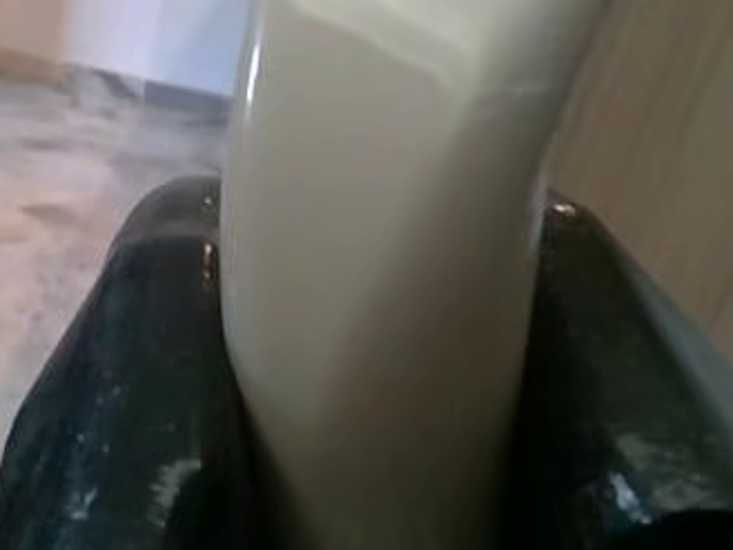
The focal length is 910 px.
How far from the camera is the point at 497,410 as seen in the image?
0.215 feet

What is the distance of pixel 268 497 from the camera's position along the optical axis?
6.6 centimetres

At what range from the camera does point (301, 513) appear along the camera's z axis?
6.6 cm

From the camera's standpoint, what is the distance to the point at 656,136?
995 mm
